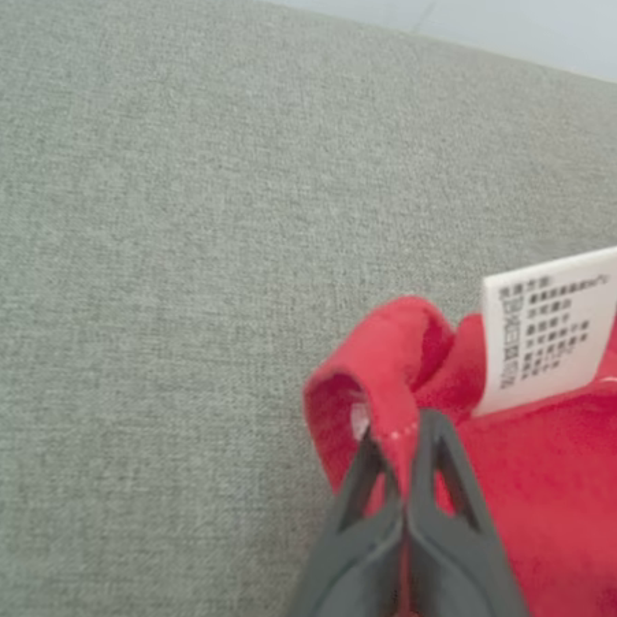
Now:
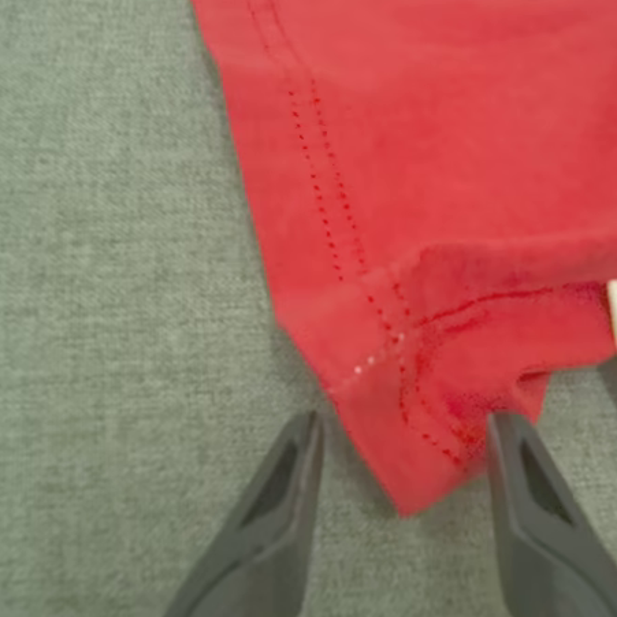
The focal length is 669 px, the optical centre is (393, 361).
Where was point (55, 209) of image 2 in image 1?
out of view
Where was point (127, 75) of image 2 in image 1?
[11, 449]
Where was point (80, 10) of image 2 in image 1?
out of view
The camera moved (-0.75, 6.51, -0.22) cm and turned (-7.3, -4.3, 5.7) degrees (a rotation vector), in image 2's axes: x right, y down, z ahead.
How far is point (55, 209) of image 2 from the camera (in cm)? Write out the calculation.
Same point in image 1: out of view, so can't triangulate
Depth ≈ 11.7 cm
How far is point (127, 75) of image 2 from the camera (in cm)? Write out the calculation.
Same point in image 1: (11, 449)
Lens distortion: small
Without the rotation = (11, 449) rotated by (7.3, 4.3, -5.7) degrees = (85, 395)
Parallax in y = 395 - 75 = 320 px
Pixels from centre = 395 - 361 = 34 px
Depth = (focal length × move down - pixels from centre × move ahead) / parallax = (669 × 6.51 - 34 × (-0.22)) / 320 = (4355.19 - (-7.48)) / 320 = 4362.67 / 320 = 13.6 cm
